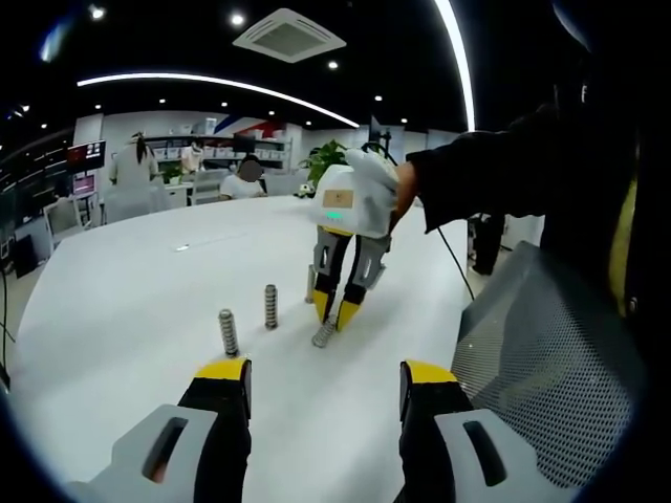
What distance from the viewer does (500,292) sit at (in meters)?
0.267

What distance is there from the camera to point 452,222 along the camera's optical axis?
133.1 cm

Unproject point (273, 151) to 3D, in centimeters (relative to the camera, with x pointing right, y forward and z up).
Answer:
(-170.2, 576.6, 317.4)

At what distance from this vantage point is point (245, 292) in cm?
33.1

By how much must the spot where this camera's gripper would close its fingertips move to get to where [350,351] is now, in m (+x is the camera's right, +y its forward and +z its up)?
(0.019, 0.127, -0.048)

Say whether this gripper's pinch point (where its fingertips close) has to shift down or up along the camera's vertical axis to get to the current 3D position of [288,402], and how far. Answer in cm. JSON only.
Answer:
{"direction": "down", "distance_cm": 7.1}

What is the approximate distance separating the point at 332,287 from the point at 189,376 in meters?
0.195

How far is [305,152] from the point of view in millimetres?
6350

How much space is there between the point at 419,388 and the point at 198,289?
34.7cm

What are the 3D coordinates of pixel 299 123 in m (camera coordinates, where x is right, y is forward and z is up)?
(-1.009, 5.961, 4.303)

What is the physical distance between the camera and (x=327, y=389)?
0.190 metres

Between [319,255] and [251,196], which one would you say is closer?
[319,255]

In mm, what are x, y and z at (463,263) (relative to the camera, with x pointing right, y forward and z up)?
(393, 576, -10)

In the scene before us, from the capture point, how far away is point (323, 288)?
26.6 centimetres

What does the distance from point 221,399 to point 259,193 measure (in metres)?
2.211

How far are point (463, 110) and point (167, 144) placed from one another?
21.910ft

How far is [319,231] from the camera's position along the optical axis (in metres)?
0.256

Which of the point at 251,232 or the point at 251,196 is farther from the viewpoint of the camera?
the point at 251,196

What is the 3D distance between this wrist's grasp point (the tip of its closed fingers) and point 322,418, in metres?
0.091

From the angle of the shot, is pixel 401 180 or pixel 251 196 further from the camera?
pixel 251 196

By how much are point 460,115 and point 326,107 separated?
10.734ft

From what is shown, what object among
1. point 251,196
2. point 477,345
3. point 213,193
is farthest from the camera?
point 213,193

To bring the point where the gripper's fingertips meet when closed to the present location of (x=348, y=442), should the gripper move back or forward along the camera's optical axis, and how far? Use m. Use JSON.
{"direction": "forward", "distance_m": 0.020}

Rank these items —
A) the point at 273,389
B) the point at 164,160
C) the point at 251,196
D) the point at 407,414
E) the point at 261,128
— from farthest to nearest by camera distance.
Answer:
the point at 261,128
the point at 164,160
the point at 251,196
the point at 273,389
the point at 407,414

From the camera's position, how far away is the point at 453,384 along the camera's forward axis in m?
0.078

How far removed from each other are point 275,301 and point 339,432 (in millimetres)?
160

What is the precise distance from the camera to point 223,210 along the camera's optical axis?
0.908m
